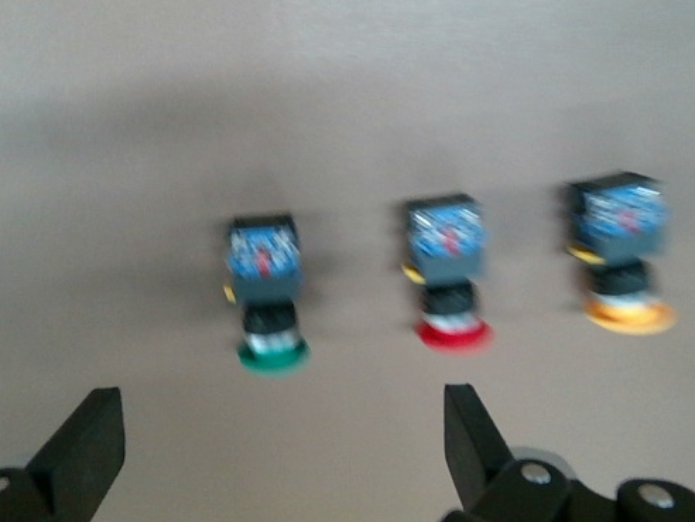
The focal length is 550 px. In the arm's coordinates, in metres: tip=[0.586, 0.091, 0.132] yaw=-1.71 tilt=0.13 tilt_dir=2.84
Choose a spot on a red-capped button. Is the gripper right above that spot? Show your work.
Red-capped button: at (448, 272)
Where the gripper would land: (300, 264)
Offset right in the picture ≈ 0.073 m
Offset up in the picture ≈ -0.005 m
Picture right, in the arm's axes = (cos(yaw), sin(yaw)) = (cos(-1.71), sin(-1.71)) = (-0.139, -0.990)
Picture up, in the arm's axes = (-sin(yaw), cos(yaw)) = (0.990, -0.139)
Move = offset right × picture right + offset up × picture up = 0.073 × (-0.139, -0.990) + (-0.005) × (0.990, -0.139) = (-0.015, -0.072) m
Goal = tip + move = (0.586, 0.091) + (-0.015, -0.072) = (0.571, 0.019) m
Distance to move = √((-0.015)² + (-0.072)²) = 0.074 m
Lined up (within 0.02 m)? 0.074 ≥ 0.02, so no
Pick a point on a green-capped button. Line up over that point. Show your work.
Green-capped button: at (267, 293)
Where the gripper would land: (300, 264)
Offset right in the picture ≈ -0.016 m
Offset up in the picture ≈ -0.013 m
Picture right, in the arm's axes = (cos(yaw), sin(yaw)) = (cos(-1.71), sin(-1.71)) = (-0.139, -0.990)
Picture up, in the arm's axes = (-sin(yaw), cos(yaw)) = (0.990, -0.139)
Move = offset right × picture right + offset up × picture up = -0.016 × (-0.139, -0.990) + (-0.013) × (0.990, -0.139) = (-0.011, 0.018) m
Goal = tip + move = (0.586, 0.091) + (-0.011, 0.018) = (0.575, 0.109) m
Distance to move = √((-0.011)² + 0.018²) = 0.021 m
Lined up to begin with (within 0.02 m)? 0.021 ≥ 0.02, so no
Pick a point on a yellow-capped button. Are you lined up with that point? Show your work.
Yellow-capped button: at (623, 251)
Where the gripper would land: (300, 264)
Offset right in the picture ≈ 0.160 m
Offset up in the picture ≈ 0.005 m
Picture right, in the arm's axes = (cos(yaw), sin(yaw)) = (cos(-1.71), sin(-1.71)) = (-0.139, -0.990)
Picture up, in the arm's axes = (-sin(yaw), cos(yaw)) = (0.990, -0.139)
Move = offset right × picture right + offset up × picture up = 0.160 × (-0.139, -0.990) + 0.005 × (0.990, -0.139) = (-0.017, -0.159) m
Goal = tip + move = (0.586, 0.091) + (-0.017, -0.159) = (0.569, -0.068) m
Distance to move = √((-0.017)² + (-0.159)²) = 0.160 m
Lined up (within 0.02 m)? 0.160 ≥ 0.02, so no
